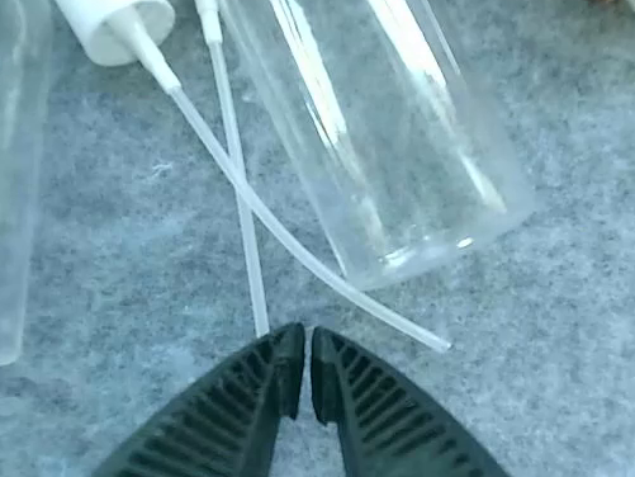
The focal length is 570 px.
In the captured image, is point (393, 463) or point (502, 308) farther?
point (502, 308)

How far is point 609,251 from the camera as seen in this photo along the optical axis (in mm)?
136

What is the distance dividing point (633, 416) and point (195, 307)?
106 millimetres

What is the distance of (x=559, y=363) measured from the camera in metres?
0.133

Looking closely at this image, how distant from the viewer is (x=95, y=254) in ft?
0.469

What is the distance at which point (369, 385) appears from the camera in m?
0.107

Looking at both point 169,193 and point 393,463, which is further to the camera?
point 169,193

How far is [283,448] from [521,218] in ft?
0.259

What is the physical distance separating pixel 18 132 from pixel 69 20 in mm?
32

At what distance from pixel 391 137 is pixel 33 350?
10.0 cm

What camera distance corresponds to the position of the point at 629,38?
0.142m

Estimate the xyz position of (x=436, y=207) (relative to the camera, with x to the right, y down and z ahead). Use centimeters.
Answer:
(2.9, -0.8, 13.9)

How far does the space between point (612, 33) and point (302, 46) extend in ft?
0.261

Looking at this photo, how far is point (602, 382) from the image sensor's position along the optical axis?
5.19 inches

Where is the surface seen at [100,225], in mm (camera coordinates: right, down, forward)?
(-53, -3, 144)

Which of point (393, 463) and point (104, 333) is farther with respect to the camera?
point (104, 333)

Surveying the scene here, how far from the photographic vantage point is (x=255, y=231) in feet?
0.463

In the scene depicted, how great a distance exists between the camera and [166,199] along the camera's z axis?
0.144m

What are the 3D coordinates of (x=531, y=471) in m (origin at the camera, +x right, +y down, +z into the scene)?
(0.049, 0.054, 0.130)

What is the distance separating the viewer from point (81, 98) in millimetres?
149

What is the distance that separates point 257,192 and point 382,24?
54mm
